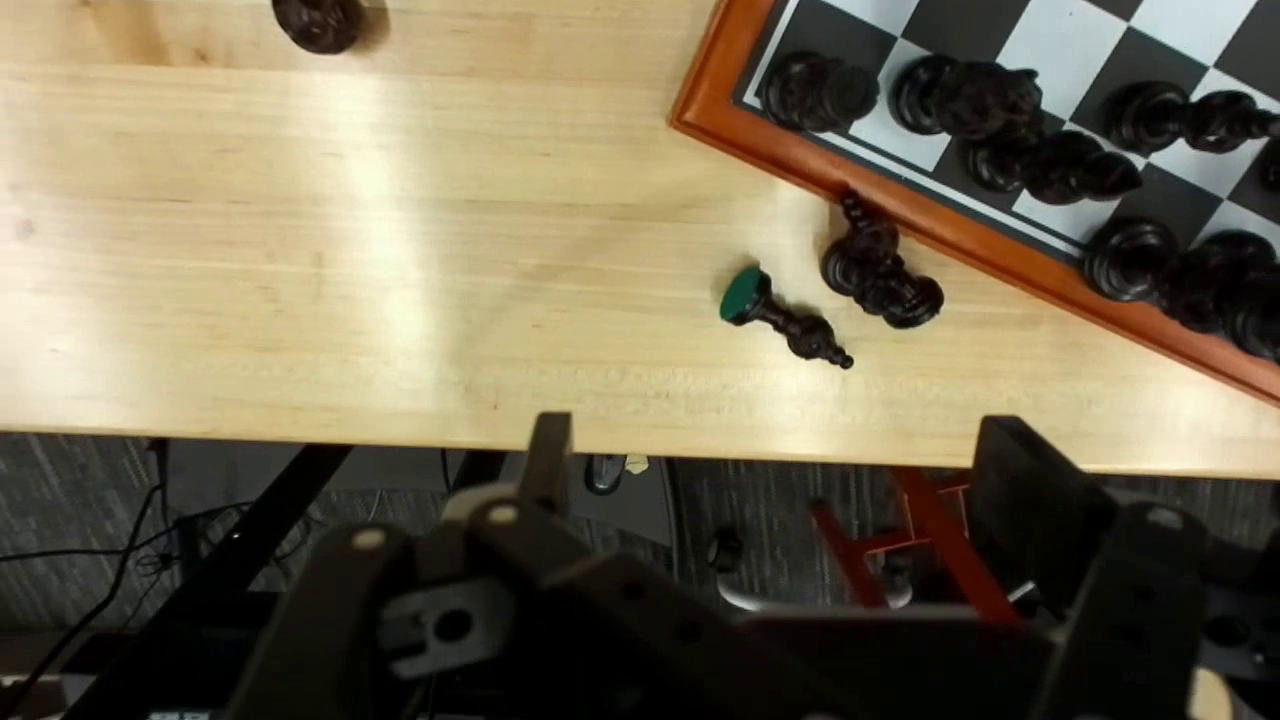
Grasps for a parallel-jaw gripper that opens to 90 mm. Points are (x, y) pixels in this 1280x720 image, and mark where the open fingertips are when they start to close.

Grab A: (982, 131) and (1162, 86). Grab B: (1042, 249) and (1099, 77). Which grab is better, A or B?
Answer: B

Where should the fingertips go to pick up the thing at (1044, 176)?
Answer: [[1056, 113], [1076, 227]]

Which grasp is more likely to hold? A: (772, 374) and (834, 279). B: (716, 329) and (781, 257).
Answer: B

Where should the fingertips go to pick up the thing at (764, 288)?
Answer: [[747, 347], [804, 268]]

